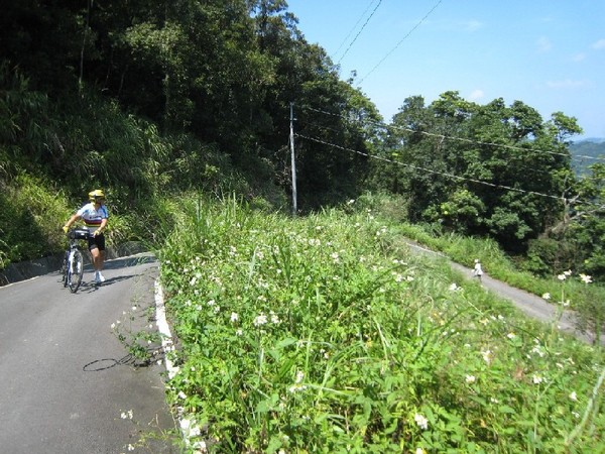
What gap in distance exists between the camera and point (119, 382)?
453 cm

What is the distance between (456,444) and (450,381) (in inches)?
15.8

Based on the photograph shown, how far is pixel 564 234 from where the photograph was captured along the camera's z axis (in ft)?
111

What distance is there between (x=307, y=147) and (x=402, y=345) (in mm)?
31809

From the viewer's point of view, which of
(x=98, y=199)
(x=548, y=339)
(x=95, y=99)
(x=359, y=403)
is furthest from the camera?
(x=95, y=99)

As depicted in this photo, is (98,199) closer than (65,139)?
Yes

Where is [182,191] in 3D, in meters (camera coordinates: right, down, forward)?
(-4.74, -1.41, 17.75)

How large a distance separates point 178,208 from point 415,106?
33595 mm

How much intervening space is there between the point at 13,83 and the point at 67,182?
349 centimetres

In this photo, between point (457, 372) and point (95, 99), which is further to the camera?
point (95, 99)

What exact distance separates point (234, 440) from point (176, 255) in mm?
4703

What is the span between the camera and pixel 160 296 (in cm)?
718

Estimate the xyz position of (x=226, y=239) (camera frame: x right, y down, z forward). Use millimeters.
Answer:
(-1342, 222, 7957)

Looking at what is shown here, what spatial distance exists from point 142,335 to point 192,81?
58.6 ft

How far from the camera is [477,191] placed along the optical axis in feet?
119

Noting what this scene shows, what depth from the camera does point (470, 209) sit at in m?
34.8

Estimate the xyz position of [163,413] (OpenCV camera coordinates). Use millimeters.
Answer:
(-1231, 1652, 4008)

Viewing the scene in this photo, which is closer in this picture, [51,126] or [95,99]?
[51,126]

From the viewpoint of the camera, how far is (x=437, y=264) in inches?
366

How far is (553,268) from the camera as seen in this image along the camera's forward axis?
33.8 metres

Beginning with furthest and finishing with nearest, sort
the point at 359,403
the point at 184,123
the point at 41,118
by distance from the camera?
the point at 184,123
the point at 41,118
the point at 359,403

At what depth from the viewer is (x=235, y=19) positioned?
2350 centimetres

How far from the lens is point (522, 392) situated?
114 inches
